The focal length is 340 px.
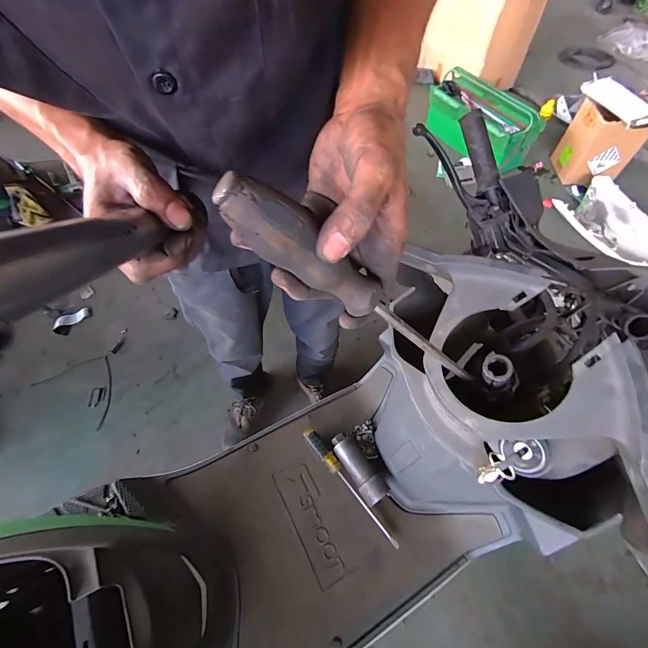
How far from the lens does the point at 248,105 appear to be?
0.763 ft

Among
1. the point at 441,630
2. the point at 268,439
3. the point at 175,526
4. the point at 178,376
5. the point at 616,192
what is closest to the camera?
the point at 175,526

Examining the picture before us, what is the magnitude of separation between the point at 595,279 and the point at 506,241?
13.5cm

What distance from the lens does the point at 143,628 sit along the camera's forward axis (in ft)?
1.297

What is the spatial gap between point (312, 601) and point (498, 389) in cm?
51.2

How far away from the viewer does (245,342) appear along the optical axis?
0.671 meters

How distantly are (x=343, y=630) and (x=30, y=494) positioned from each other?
39.53 inches

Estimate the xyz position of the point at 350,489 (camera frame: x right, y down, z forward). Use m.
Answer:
(0.055, 0.338, 0.685)

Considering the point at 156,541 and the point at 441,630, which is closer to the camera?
the point at 156,541

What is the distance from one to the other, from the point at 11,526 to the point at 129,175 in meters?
1.178

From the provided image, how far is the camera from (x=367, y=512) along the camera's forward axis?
66.9 cm

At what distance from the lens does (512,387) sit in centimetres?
33.9

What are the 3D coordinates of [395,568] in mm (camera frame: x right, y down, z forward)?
(133, 459, 631)

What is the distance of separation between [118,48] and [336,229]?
0.512ft

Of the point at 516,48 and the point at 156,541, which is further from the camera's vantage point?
the point at 516,48

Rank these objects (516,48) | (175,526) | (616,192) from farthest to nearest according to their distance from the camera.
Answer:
(516,48) → (616,192) → (175,526)

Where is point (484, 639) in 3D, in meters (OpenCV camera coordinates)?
(0.400, 0.788, 0.840)

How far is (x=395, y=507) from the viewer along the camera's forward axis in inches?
27.07

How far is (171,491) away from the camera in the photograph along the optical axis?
2.140 ft

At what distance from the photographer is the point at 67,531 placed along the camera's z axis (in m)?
0.487

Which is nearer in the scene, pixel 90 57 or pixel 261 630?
pixel 90 57

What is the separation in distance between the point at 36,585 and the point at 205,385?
68.0 cm

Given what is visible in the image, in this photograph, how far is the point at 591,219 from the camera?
1.541 m
